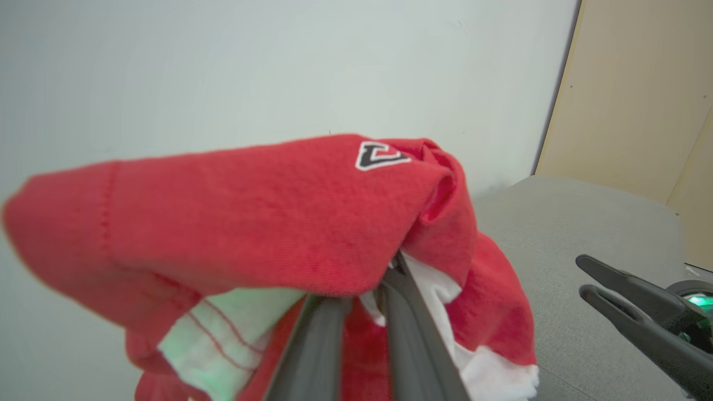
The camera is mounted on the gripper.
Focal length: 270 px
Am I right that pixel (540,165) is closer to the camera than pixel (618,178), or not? No.
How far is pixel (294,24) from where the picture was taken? 46.0 cm.
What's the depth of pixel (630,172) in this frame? 99.6 cm.
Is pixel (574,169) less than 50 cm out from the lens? No.
